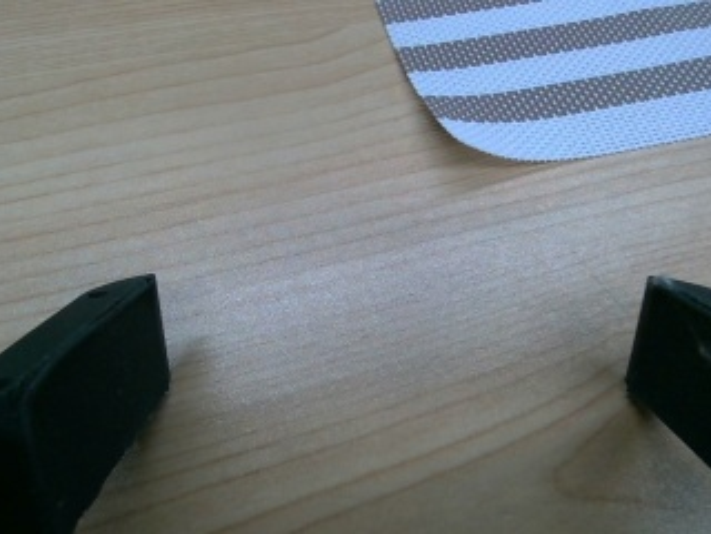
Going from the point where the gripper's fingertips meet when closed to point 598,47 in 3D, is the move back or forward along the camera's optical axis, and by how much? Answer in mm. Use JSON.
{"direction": "forward", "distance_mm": 25}

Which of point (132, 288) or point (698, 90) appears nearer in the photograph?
point (132, 288)

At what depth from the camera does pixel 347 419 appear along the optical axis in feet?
0.308

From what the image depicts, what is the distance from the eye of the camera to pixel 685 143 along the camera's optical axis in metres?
0.124

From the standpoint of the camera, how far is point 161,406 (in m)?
0.094

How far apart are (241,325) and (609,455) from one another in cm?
7.7

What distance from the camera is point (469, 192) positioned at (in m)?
0.117

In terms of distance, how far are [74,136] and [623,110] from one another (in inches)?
5.69

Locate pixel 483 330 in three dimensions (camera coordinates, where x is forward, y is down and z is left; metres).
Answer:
(0.102, 0.013, -0.027)

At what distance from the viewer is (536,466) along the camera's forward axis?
9.0 centimetres

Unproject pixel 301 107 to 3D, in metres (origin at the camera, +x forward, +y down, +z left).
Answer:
(0.129, -0.042, 0.015)

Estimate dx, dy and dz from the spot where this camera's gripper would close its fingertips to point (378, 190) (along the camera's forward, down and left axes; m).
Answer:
(0.004, -0.026, 0.002)

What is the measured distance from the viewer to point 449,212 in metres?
0.115

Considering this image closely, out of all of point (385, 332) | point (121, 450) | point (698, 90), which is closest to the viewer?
point (121, 450)

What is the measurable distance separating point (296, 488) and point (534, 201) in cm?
8.3

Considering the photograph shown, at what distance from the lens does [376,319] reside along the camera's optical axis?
0.103m

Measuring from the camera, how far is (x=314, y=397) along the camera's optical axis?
9.6 centimetres

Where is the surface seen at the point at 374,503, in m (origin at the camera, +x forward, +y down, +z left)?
(0.087, 0.043, -0.003)

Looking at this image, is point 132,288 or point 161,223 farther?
point 161,223

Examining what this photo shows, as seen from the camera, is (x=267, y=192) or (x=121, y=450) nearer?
(x=121, y=450)

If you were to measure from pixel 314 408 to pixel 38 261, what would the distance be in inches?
2.81

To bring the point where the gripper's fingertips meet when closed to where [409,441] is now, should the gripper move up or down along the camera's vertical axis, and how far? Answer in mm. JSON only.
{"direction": "down", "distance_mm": 26}

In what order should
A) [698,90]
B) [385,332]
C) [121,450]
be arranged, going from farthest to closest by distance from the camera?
1. [698,90]
2. [385,332]
3. [121,450]

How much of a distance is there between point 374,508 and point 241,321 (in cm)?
4.5

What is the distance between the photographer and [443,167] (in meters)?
0.120

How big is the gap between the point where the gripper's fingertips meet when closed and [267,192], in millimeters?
39
